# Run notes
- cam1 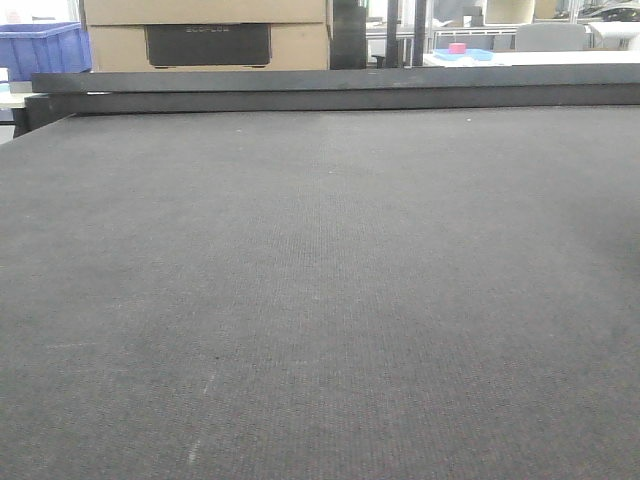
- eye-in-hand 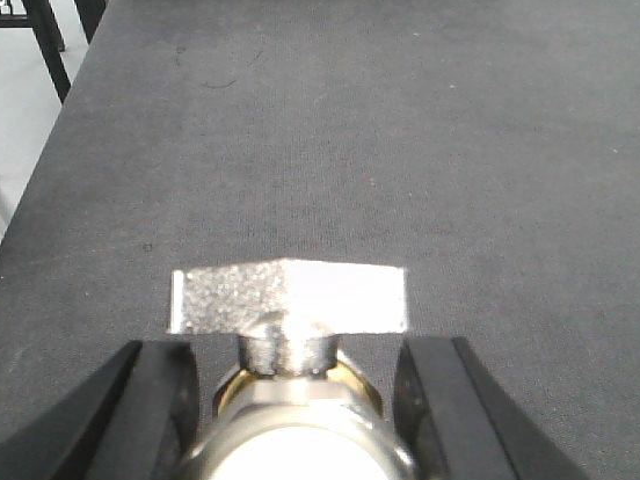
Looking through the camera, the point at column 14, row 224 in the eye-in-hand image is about 505 millimetres away.
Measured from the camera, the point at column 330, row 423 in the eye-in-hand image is 98 millimetres away.
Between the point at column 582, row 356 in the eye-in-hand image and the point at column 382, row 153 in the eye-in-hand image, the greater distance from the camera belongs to the point at column 382, row 153 in the eye-in-hand image.
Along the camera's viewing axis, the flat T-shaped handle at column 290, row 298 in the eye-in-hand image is 107 millimetres out.
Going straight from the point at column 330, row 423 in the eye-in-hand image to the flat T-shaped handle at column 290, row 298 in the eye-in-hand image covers 23 millimetres.
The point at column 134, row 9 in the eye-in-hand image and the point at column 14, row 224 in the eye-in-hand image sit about 421 millimetres from each other.
